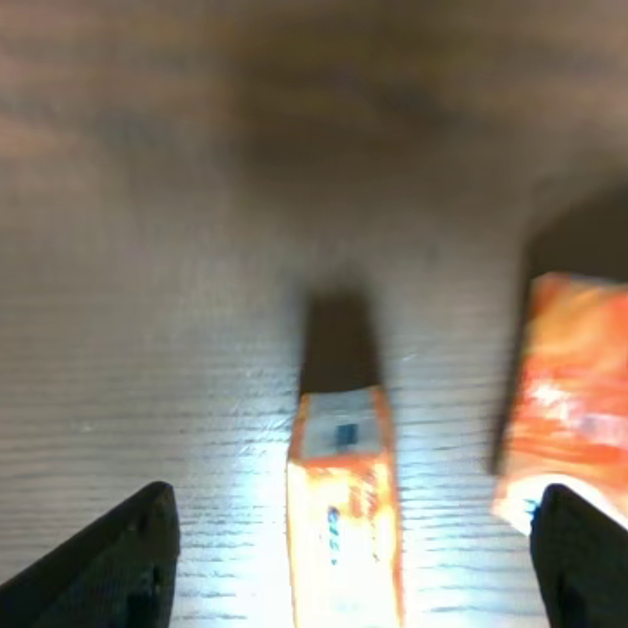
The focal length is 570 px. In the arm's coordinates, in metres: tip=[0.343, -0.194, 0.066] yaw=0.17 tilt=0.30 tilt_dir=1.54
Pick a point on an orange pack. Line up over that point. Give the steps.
Orange pack: pixel (344, 517)
Where the gripper would land: (337, 441)
Gap right in the image ≈ 0.002 m
Gap up in the image ≈ -0.014 m
Image right, in the arm's axes = (cos(yaw), sin(yaw)) = (cos(0.17), sin(0.17)) = (0.986, 0.169)
Image up, in the arm's axes = (-sin(yaw), cos(yaw)) = (-0.169, 0.986)
Move = gap right × image right + gap up × image up = 0.002 × (0.986, 0.169) + (-0.014) × (-0.169, 0.986) = (0.004, -0.013) m
New position = tip + move = (0.343, -0.194) + (0.004, -0.013) = (0.347, -0.207) m
Distance to move = √(0.004² + (-0.013)²) = 0.014 m
Lined up already (within 0.02 m)? 0.014 < 0.02, so yes
